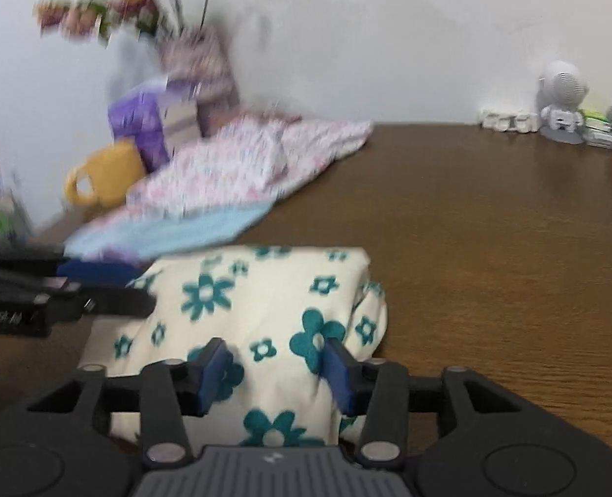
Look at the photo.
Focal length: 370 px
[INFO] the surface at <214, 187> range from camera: 0.430 metres
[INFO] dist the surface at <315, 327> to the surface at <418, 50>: 0.584 metres
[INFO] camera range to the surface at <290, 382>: 0.136 metres
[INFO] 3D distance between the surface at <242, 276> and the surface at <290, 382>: 0.077 metres
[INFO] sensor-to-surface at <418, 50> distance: 0.555 metres
